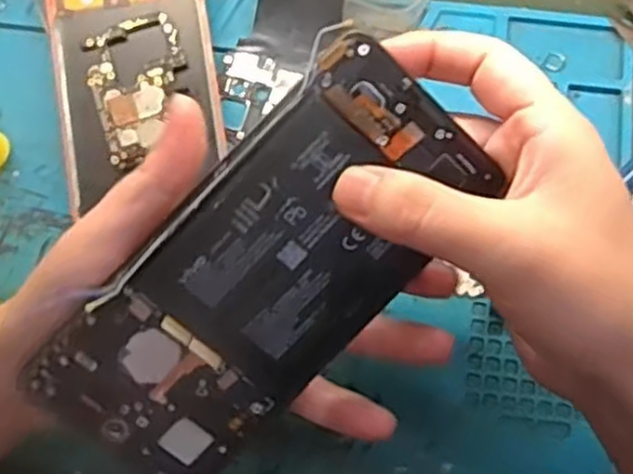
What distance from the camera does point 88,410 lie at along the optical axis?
268 mm

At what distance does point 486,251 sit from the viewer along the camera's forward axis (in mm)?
215

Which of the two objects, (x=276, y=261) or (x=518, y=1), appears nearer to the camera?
(x=276, y=261)

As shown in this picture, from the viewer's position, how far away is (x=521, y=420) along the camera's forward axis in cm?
32.8

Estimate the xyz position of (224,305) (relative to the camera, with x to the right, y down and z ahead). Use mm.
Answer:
(-30, 22, 254)

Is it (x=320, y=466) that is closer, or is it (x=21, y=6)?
(x=320, y=466)

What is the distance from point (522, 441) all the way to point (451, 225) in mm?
151

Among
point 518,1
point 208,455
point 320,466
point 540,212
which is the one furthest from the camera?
point 518,1

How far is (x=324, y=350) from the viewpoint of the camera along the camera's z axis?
0.873 ft

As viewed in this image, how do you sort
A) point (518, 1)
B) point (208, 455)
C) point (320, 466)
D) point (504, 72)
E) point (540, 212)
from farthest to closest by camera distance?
point (518, 1) → point (320, 466) → point (208, 455) → point (504, 72) → point (540, 212)

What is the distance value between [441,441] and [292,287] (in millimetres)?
120

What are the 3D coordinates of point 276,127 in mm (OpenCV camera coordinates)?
(-13, -36, 240)

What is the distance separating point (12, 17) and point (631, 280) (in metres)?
0.341

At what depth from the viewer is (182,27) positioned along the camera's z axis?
369 mm

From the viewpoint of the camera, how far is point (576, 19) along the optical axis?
37.0 centimetres

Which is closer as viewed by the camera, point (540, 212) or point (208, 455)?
point (540, 212)

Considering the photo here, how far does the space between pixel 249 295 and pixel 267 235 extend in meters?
0.022

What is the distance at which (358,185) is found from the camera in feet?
0.778

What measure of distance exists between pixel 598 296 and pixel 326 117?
0.330 ft

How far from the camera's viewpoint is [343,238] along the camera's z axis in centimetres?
25.2

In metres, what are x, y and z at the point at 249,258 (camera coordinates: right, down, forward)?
(-0.022, 0.007, 0.250)

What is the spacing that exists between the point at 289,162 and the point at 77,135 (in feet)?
0.537

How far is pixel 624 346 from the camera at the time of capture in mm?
217
